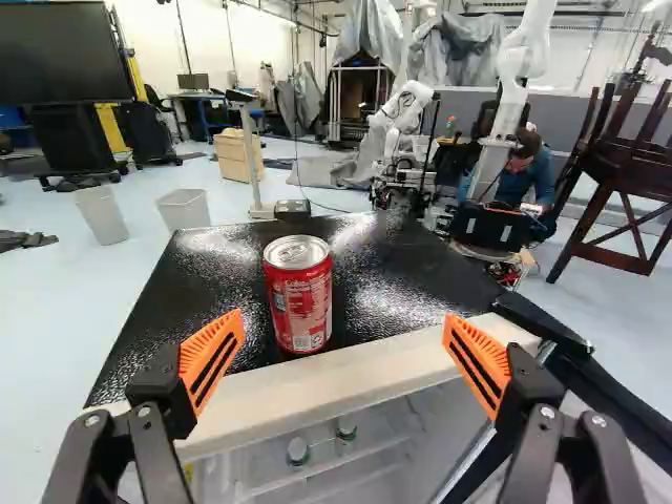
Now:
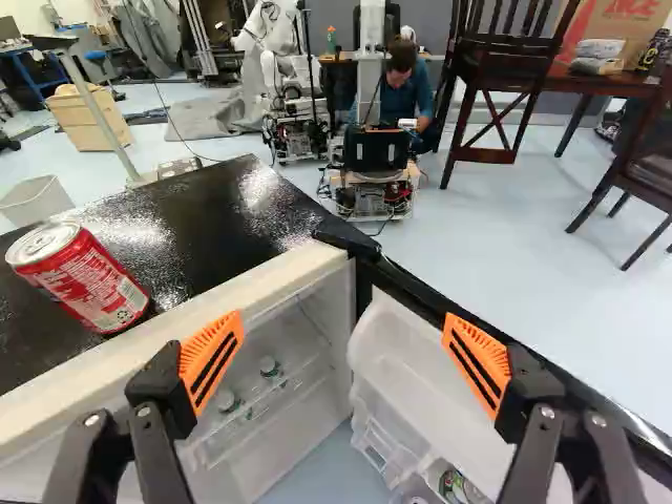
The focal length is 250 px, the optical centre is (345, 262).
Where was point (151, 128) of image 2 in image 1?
[278, 172]
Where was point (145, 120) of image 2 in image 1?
[275, 165]
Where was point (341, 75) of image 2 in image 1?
[453, 155]
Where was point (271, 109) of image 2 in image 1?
[382, 174]
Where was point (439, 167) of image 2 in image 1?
[548, 259]
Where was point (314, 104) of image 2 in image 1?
[423, 176]
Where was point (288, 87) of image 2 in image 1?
[402, 159]
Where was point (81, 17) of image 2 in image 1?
[252, 84]
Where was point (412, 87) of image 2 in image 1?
[530, 176]
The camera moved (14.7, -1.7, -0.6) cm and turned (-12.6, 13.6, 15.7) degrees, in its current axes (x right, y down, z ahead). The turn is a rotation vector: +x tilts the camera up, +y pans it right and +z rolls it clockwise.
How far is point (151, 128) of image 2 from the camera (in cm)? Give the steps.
In image 1: (278, 172)
Lens distortion: small
Corrected for the turn = (278, 172) rotated by (12.6, -13.6, -15.7) degrees = (160, 125)
Shift in x = 160 - 151 = 9 px, too small to triangulate
Depth by eye ≈ 311.9 cm
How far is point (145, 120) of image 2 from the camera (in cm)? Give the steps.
In image 1: (275, 165)
Lens distortion: small
Corrected for the turn = (275, 165) rotated by (12.6, -13.6, -15.7) degrees = (152, 116)
Shift in x = 152 - 145 = 7 px, too small to triangulate
Depth by eye ≈ 335.3 cm
